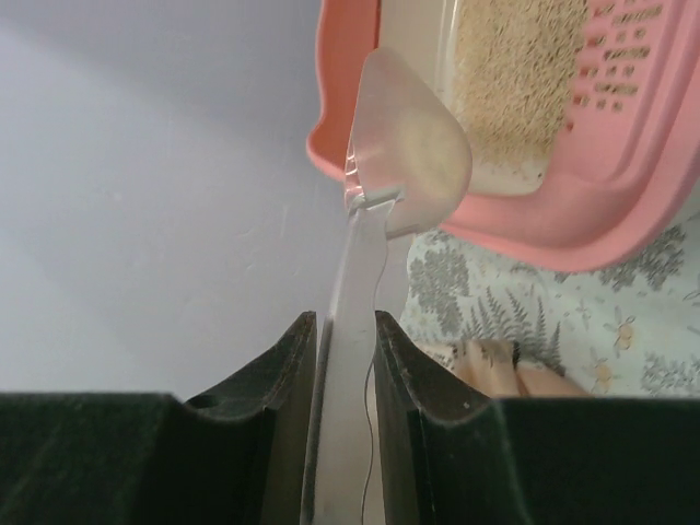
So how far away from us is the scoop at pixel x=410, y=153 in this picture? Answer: The distance between the lens and the scoop at pixel x=410, y=153 is 174 millimetres.
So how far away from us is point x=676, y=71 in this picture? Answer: The distance between the lens and point x=676, y=71 is 149 millimetres.
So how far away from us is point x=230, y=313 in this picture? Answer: The distance between the lens and point x=230, y=313 is 772 millimetres.
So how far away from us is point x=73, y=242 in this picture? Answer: The distance between the lens and point x=73, y=242 is 684 millimetres.
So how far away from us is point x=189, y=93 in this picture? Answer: The distance between the lens and point x=189, y=93 is 694 millimetres.
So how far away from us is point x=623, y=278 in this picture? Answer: The distance between the lens and point x=623, y=278 is 275 millimetres.
